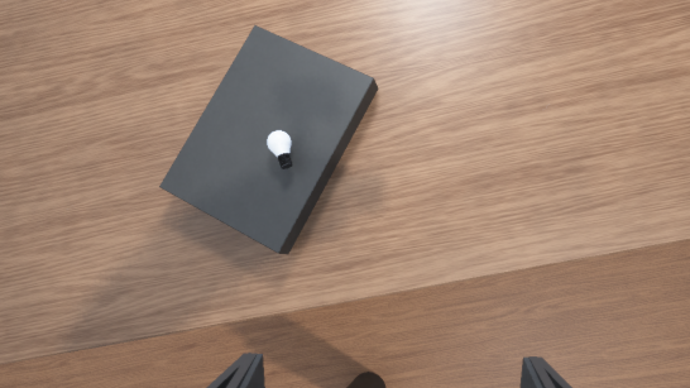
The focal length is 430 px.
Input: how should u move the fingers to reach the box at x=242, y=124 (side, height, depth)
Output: Go 6.2 in left, 1.2 in up and 13.8 in forward.
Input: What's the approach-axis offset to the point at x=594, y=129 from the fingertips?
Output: Something like 13.0 in.
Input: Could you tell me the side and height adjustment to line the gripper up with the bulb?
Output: Roughly 4.3 in left and 0.5 in up.
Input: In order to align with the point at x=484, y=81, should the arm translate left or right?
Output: I'm going with right.
